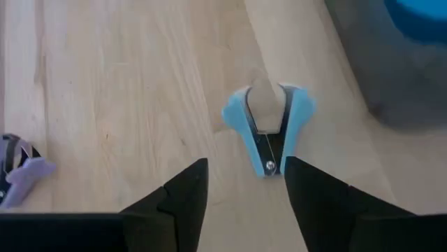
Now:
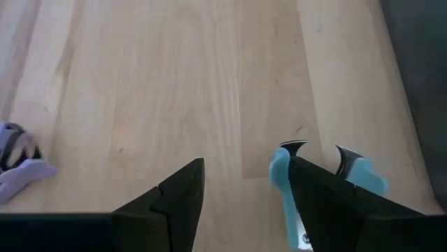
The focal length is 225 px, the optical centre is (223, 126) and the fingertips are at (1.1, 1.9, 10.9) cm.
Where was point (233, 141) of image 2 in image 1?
[199, 104]
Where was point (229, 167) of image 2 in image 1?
[199, 127]
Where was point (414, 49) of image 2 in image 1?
out of view
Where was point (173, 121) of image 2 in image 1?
[146, 101]
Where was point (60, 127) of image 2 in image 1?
[50, 130]
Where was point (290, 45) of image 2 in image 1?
[234, 11]
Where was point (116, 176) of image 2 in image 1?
[108, 158]
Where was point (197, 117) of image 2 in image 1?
[165, 92]
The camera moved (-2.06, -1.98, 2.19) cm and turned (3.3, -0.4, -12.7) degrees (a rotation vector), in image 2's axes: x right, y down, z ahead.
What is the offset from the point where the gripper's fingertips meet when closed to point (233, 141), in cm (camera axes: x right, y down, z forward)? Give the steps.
In image 1: (199, 104)
Lens distortion: small
Without the rotation = (199, 104) rotated by (-3.3, 0.4, 12.7) degrees = (205, 112)
Parallax in y = 112 - 141 = -29 px
Pixels from centre = 112 - 126 = -14 px
Depth = (focal length * move down - pixels from centre * move ahead) / parallax = (225 * (-1.98) - (-14) * 2.19) / (-29) = (-445.5 - (-30.66)) / (-29) = -414.84 / (-29) = 14.3 cm
Right of the camera = (x - centre x) * depth / focal length = (233 - 223) * 14.3 / 225 = 0.6 cm
Down from the camera = (y - centre y) * depth / focal length = (141 - 126) * 14.3 / 225 = 1.0 cm
From the fingertips = (right, down, depth) - fingertips = (0.6, 1.0, 14.3) - (1.1, 1.9, 10.9) = (-0.5, -0.9, 3.4) cm
Would closing now pinch that exact spot? no
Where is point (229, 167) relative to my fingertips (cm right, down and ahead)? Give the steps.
In image 1: (199, 127)
Lens distortion: small
Without the rotation = (199, 127) rotated by (-3.3, 0.4, 12.7) degrees = (199, 135)
Parallax in y = 135 - 167 = -32 px
Pixels from centre = 135 - 126 = 9 px
Depth = (focal length * move down - pixels from centre * move ahead) / parallax = (225 * (-1.98) - 9 * 2.19) / (-32) = (-445.5 - 19.71) / (-32) = -465.21 / (-32) = 14.5 cm
Right of the camera = (x - centre x) * depth / focal length = (229 - 223) * 14.5 / 225 = 0.4 cm
Down from the camera = (y - centre y) * depth / focal length = (167 - 126) * 14.5 / 225 = 2.6 cm
From the fingertips = (right, down, depth) - fingertips = (0.4, 2.6, 14.5) - (1.1, 1.9, 10.9) = (-0.7, 0.7, 3.6) cm
Would closing now pinch that exact spot? no
